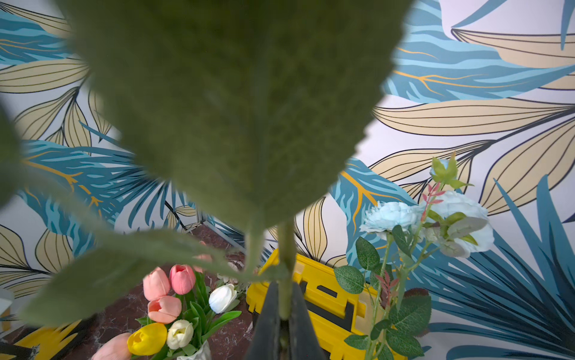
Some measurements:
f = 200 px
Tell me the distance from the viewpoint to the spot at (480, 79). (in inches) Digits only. 13.0
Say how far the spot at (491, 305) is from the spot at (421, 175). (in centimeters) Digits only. 27.5
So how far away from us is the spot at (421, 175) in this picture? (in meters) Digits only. 0.413
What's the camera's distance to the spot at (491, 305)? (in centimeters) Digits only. 40.2
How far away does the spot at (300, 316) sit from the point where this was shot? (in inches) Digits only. 2.8
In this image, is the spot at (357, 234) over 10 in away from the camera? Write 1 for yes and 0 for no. 1
